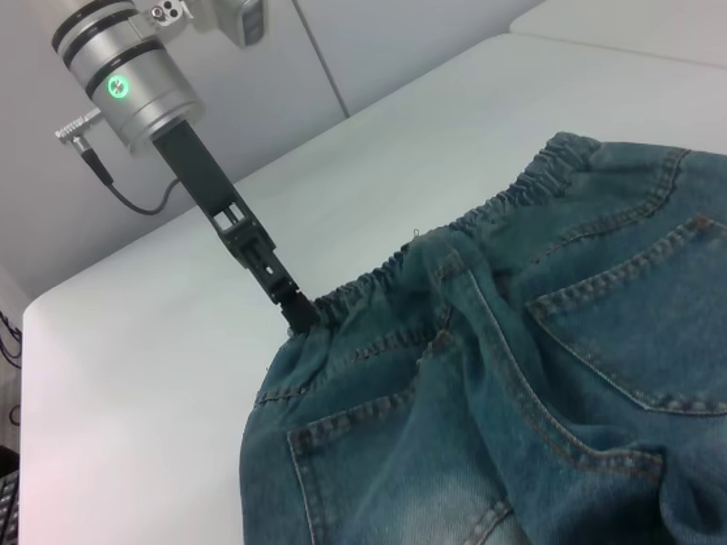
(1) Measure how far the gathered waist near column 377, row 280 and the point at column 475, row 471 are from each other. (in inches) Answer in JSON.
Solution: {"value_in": 7.2}
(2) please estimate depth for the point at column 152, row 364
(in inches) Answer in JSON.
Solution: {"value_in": 23.6}
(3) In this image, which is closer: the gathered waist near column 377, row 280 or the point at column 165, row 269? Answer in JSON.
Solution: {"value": "gathered waist near column 377, row 280"}
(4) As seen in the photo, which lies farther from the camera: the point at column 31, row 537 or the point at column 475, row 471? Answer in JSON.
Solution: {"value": "point at column 31, row 537"}
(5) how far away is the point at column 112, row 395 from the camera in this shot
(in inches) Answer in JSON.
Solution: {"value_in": 23.0}
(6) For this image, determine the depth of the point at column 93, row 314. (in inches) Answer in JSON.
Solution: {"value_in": 28.6}
